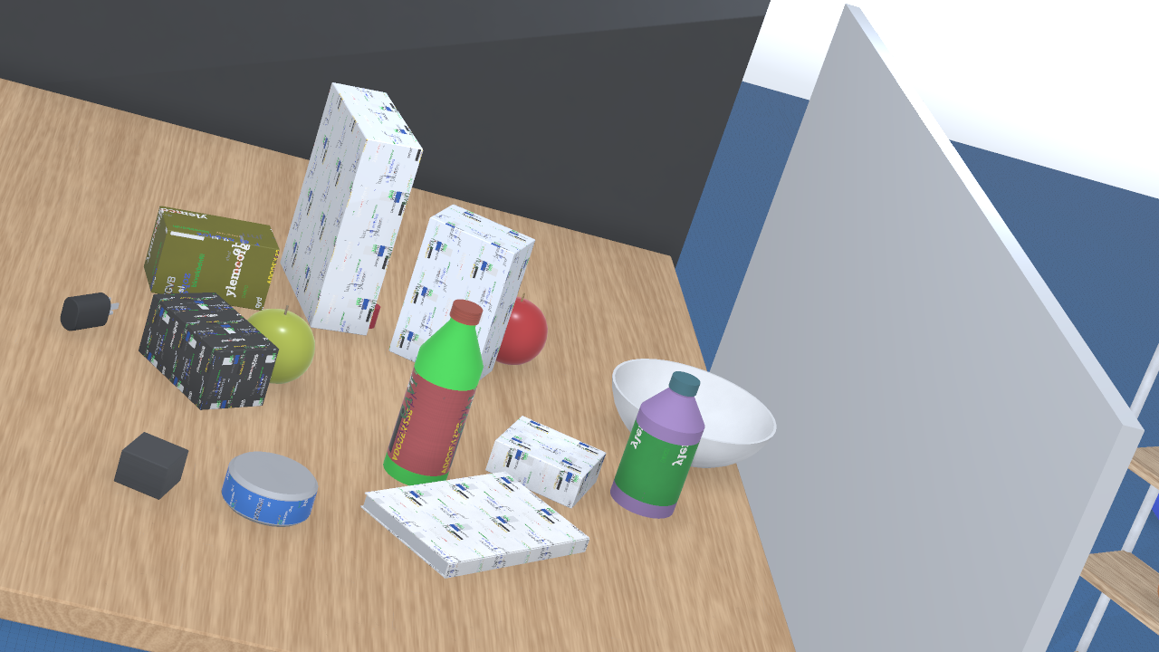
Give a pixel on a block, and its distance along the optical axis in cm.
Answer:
[151,465], 216.7 cm

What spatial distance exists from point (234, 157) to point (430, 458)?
81.8cm

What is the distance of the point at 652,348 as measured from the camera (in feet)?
9.466

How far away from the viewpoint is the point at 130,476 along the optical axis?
2.176 metres

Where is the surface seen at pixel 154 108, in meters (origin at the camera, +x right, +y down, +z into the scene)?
(-0.542, -0.278, 3.060)

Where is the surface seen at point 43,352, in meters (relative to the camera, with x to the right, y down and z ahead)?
(-0.531, 0.026, 2.372)

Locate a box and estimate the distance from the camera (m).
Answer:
(546,461), 2.418 m

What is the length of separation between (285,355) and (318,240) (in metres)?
0.250

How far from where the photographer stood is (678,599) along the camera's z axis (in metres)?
2.318

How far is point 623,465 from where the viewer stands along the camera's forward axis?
8.078 feet

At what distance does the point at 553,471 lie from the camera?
2417 mm

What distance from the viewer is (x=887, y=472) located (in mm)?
2503

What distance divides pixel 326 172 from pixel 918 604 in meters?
0.820

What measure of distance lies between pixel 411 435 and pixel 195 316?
256 mm

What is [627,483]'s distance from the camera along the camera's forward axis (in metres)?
2.456

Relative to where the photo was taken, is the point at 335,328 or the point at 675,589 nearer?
the point at 675,589

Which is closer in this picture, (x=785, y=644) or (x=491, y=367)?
(x=785, y=644)

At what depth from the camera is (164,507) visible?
216.8cm

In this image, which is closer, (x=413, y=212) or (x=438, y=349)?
(x=438, y=349)
